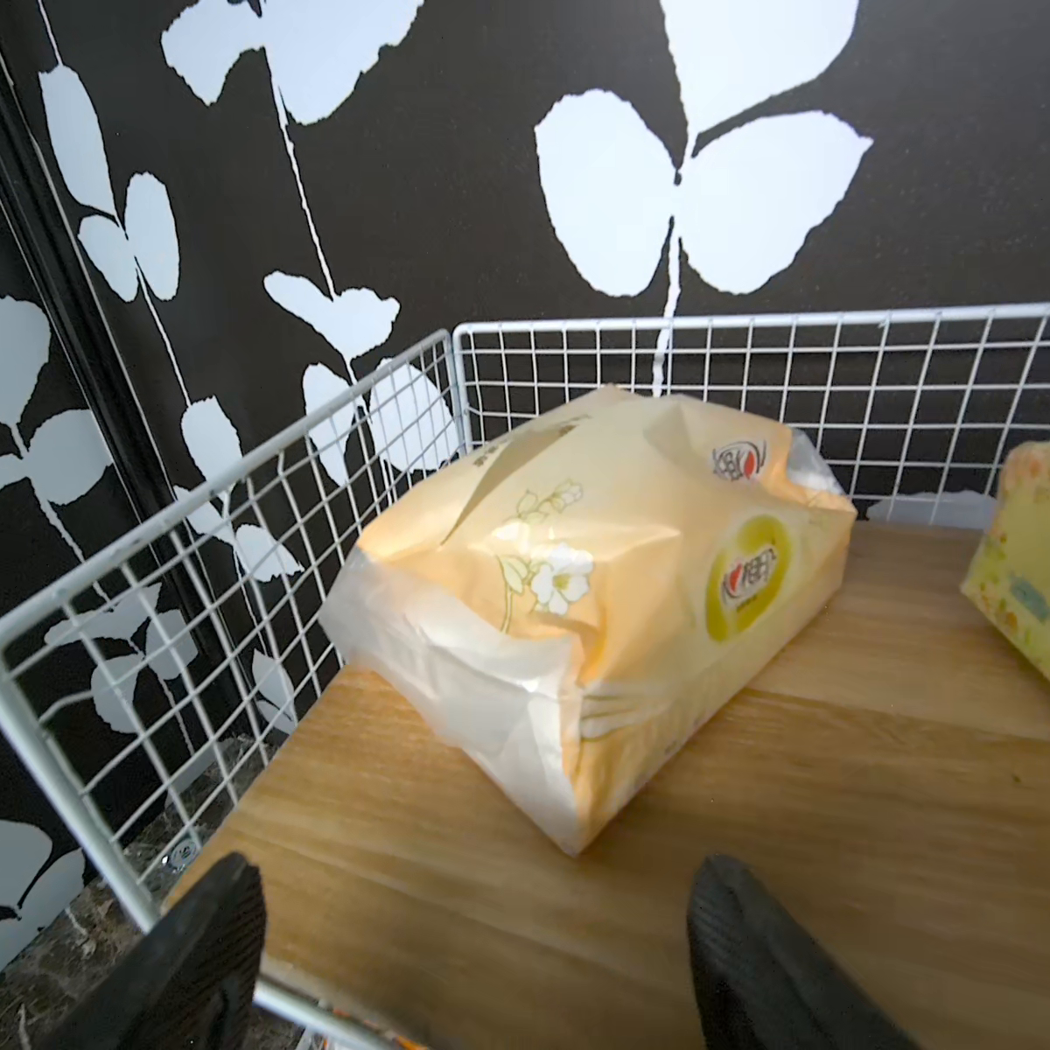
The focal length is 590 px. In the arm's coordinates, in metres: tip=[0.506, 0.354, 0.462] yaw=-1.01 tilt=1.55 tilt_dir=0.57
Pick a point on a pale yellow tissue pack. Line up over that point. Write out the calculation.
Pale yellow tissue pack: pixel (584, 581)
Spot straight below the gripper: (489, 978)
Error right in the picture ≈ 0.026 m
Error up in the picture ≈ 0.039 m
Picture right, in the arm's axes = (cos(yaw), sin(yaw)) = (cos(-1.01), sin(-1.01)) = (0.532, -0.847)
Picture up, in the arm's axes = (-sin(yaw), cos(yaw)) = (0.847, 0.532)
Move = error right · picture right + error up · picture up = 0.026 · (0.532, -0.847) + 0.039 · (0.847, 0.532) = (0.047, -0.001) m
Goal = tip + move = (0.506, 0.354) + (0.047, -0.001) = (0.553, 0.353) m
Distance to move = √(0.047² + (-0.001)²) = 0.047 m
Lined up already (within 0.02 m)? 0.047 ≥ 0.02, so no
